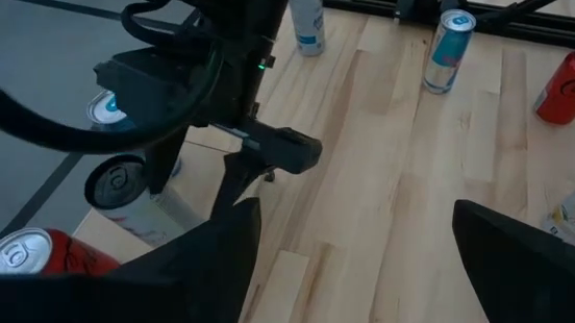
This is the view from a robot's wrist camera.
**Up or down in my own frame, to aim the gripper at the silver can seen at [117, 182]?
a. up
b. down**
b

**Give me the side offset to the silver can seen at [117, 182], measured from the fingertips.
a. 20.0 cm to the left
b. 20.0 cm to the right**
a

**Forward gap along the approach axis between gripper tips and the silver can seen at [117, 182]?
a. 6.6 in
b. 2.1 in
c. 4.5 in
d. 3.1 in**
a

